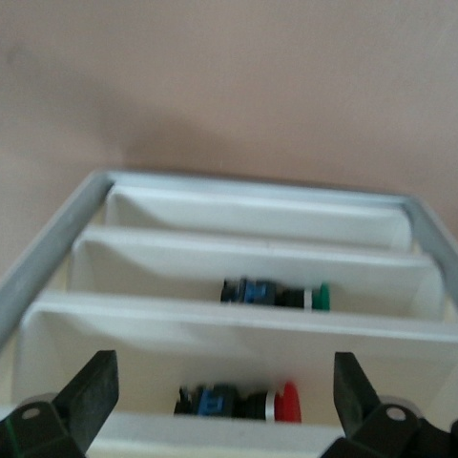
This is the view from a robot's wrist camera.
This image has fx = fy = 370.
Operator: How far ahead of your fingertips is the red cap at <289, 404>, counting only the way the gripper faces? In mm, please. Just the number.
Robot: 56
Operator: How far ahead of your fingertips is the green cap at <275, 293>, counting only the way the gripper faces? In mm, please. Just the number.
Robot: 103
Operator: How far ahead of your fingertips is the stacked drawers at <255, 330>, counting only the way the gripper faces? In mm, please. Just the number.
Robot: 37
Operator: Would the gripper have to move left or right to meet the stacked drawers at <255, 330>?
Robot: right
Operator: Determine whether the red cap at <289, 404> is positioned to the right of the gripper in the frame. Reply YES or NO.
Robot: YES.
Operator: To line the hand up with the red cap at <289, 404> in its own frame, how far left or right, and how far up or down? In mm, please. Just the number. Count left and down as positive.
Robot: -35, 47
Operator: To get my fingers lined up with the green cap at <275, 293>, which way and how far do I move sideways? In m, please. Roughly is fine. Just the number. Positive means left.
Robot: -0.03
